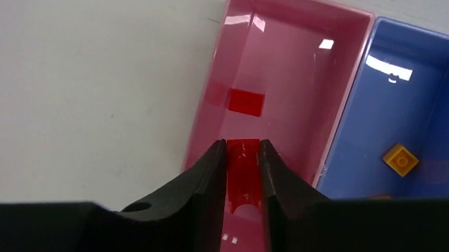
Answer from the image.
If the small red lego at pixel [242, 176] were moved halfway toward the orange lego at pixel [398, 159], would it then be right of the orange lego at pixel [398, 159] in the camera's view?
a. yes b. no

b

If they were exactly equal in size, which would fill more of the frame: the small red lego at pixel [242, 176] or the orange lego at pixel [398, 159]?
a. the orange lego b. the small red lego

b

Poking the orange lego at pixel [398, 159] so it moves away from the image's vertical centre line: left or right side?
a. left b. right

a

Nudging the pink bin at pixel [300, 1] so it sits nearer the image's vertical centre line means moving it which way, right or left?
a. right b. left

b

